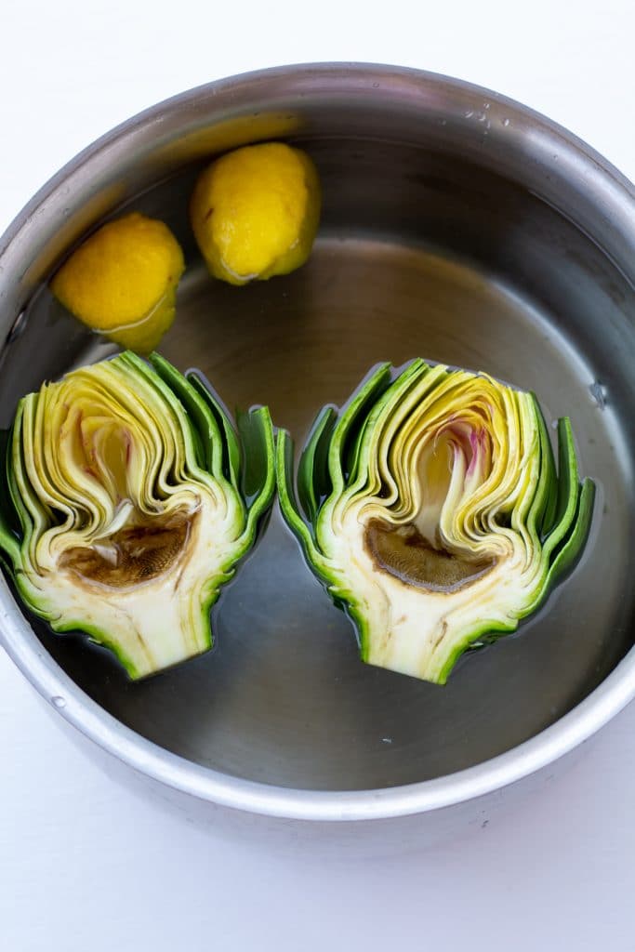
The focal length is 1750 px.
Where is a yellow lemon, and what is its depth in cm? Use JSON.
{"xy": [256, 212], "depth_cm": 58.2}
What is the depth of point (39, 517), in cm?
55.1
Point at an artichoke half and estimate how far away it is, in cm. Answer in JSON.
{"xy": [436, 511], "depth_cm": 57.0}
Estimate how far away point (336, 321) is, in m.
0.630
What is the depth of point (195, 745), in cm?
58.2
